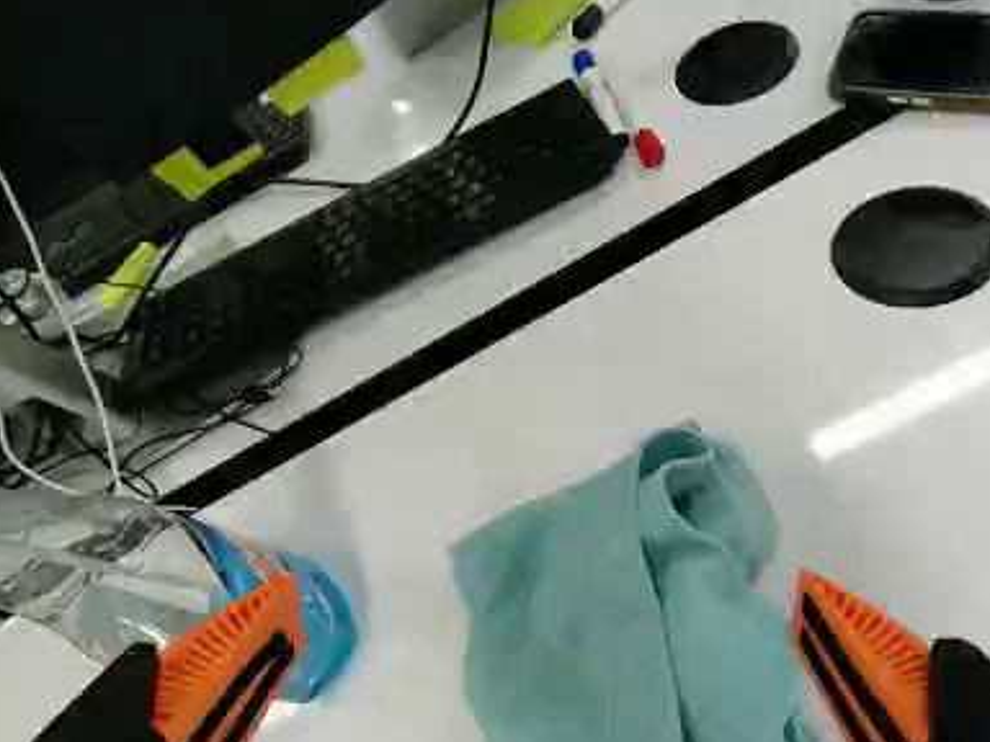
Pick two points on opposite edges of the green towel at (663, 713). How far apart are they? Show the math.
Actual span ~ 14.2 cm
Opposite edges: (485, 737), (799, 695)
Apparent span = sqrt((799 - 485)**2 + (737 - 695)**2) = 317 px
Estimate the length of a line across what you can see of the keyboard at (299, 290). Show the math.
Actual span ~ 43.2 cm
Opposite edges: (120, 387), (605, 126)
Apparent span = sqrt((605 - 120)**2 + (387 - 126)**2) = 551 px
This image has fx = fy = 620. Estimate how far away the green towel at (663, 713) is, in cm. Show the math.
Distance = focal length * actual span / apparent span = 620 * 14.2 / 317 = 27.8 cm
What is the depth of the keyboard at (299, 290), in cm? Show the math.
Distance = focal length * actual span / apparent span = 620 * 43.2 / 551 = 48.6 cm
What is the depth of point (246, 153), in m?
0.495
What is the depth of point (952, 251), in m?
0.355
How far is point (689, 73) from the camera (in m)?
0.482
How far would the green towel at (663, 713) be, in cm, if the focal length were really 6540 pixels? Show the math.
Distance = focal length * actual span / apparent span = 6540 * 14.2 / 317 = 293.0 cm
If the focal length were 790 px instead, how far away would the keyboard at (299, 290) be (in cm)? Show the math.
Distance = focal length * actual span / apparent span = 790 * 43.2 / 551 = 61.9 cm
